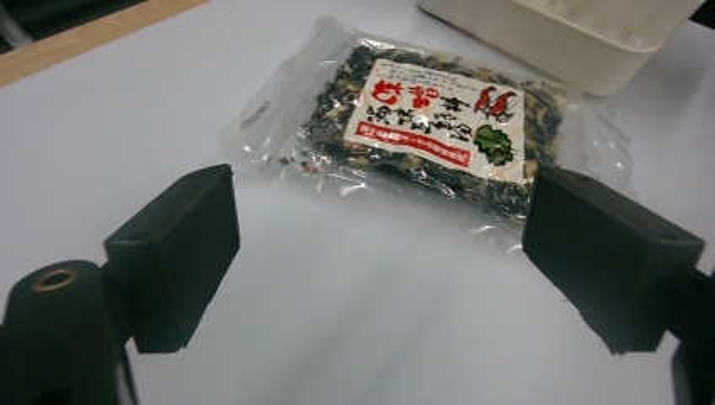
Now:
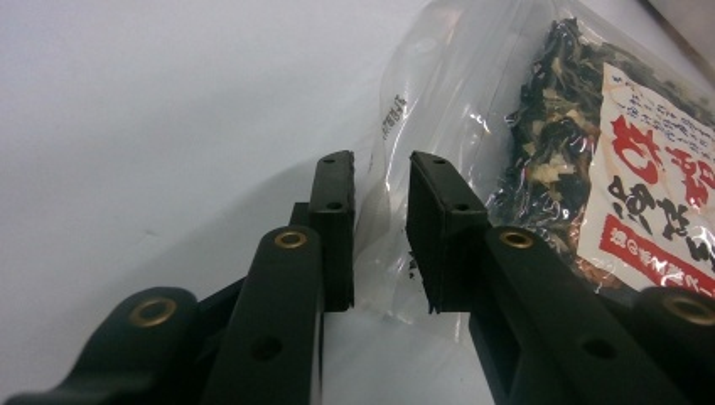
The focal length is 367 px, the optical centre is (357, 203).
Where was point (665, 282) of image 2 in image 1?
[387, 140]
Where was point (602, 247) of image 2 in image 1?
[356, 134]
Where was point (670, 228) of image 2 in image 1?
[401, 120]
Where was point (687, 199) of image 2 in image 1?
[414, 106]
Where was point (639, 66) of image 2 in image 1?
[409, 54]
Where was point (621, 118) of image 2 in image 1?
[382, 81]
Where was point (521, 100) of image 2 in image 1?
[325, 88]
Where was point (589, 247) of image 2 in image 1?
[349, 135]
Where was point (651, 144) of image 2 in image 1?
[398, 87]
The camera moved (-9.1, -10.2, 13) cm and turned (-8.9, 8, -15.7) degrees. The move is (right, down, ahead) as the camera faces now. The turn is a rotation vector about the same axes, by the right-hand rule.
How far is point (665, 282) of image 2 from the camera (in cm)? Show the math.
Match in image 1: (387, 140)
Lens distortion: small
With the camera's turn undone = (387, 140) rotated by (8.9, -8, 15.7) degrees = (361, 84)
Shift in x = 361 - 665 = -304 px
Pixels from centre = 361 - 357 = 4 px
Depth = (focal length * move right - pixels from centre * move ahead) / shift = (367 * (-9.1) - 4 * 13) / (-304) = (-3339.7 - 52) / (-304) = -3391.7 / (-304) = 11.2 cm
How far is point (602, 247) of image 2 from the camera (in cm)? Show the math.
Match in image 1: (356, 134)
Lens distortion: small
With the camera's turn undone = (356, 134) rotated by (8.9, -8, 15.7) degrees = (332, 68)
Shift in x = 332 - 602 = -270 px
Pixels from centre = 332 - 357 = -25 px
Depth = (focal length * move right - pixels from centre * move ahead) / shift = (367 * (-9.1) - (-25) * 13) / (-270) = (-3339.7 - (-325)) / (-270) = -3014.7 / (-270) = 11.2 cm
